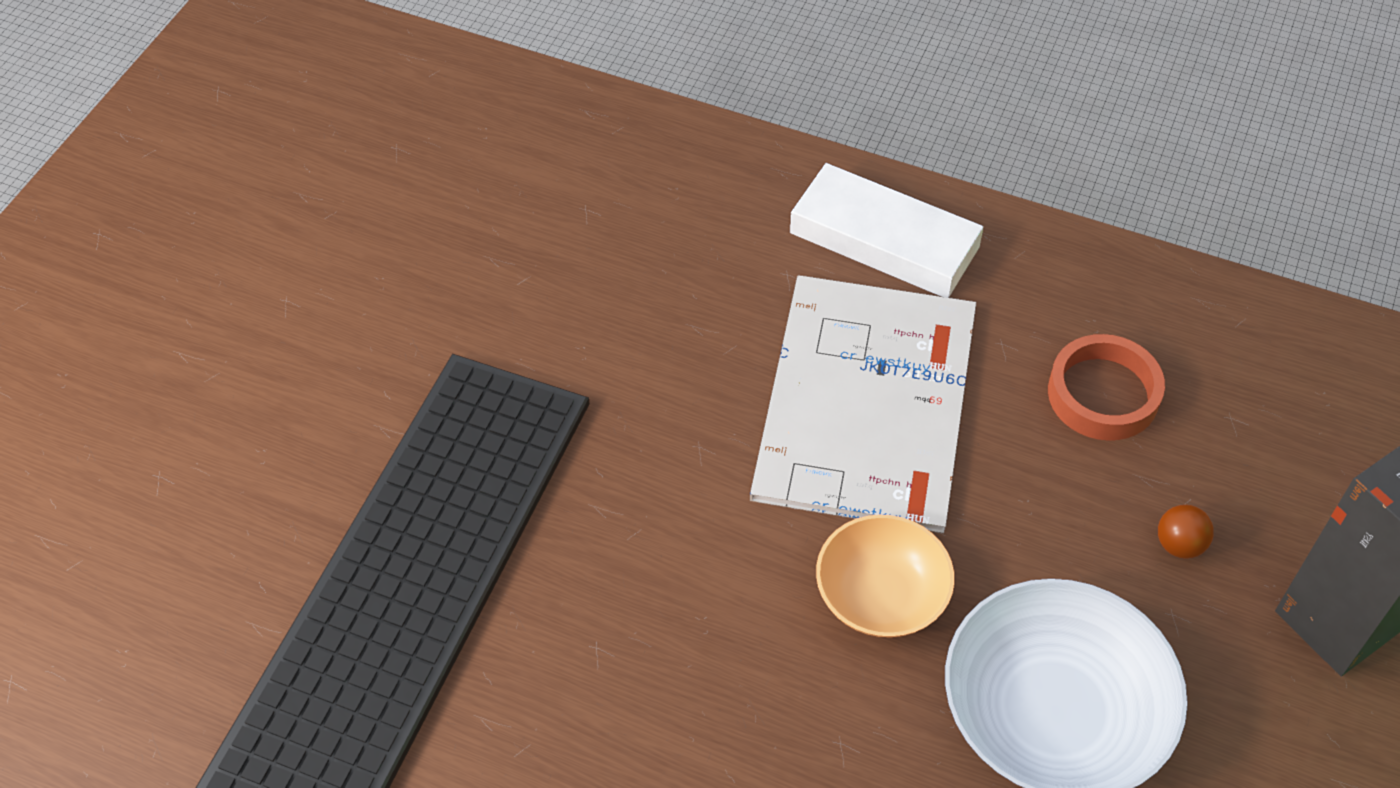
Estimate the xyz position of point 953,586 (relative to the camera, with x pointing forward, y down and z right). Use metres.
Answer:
(1.276, 0.149, 0.196)

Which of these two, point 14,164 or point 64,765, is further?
point 14,164

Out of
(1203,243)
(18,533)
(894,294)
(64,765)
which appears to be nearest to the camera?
(64,765)

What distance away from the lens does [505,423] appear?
4.546 feet

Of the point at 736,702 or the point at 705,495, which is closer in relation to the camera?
the point at 736,702

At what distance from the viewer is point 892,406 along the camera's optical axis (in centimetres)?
139.8

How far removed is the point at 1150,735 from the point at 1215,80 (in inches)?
67.89

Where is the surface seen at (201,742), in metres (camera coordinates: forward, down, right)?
(1.243, 0.263, -0.376)

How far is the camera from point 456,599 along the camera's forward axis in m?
1.294

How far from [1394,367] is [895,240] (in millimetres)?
445

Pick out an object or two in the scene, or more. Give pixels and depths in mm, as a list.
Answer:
- ball [1185, 531]: 1293 mm
- box [886, 230]: 1485 mm

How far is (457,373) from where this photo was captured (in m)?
1.416

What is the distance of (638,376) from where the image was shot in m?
1.433

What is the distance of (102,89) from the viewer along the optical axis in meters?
2.693

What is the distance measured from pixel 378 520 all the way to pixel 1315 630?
0.739m

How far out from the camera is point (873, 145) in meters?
2.604

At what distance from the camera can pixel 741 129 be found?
160.0 cm

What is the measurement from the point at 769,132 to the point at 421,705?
2.181ft
